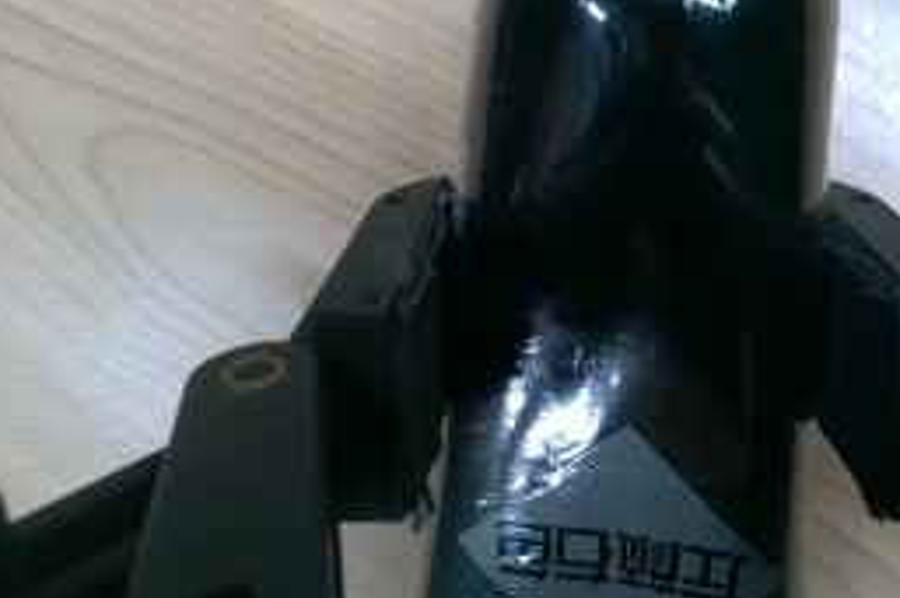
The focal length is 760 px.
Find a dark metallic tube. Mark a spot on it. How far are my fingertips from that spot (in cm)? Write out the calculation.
Where the fingertips would meet: pixel (615, 236), depth ≈ 11.2 cm
Dark metallic tube: pixel (632, 358), depth ≈ 7.5 cm
Forward = object depth - fingertip depth = 7.5 - 11.2 = -3.7 cm
Right of the fingertips ≈ -0.1 cm
Down from the fingertips ≈ 1.0 cm
Total distance = √(forward² + right² + down²) = √((-3.7)² + (-0.1)² + 1.0²) = 3.8 cm
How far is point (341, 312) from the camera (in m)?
0.07
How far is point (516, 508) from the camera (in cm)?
7.7
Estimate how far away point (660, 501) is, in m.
0.07
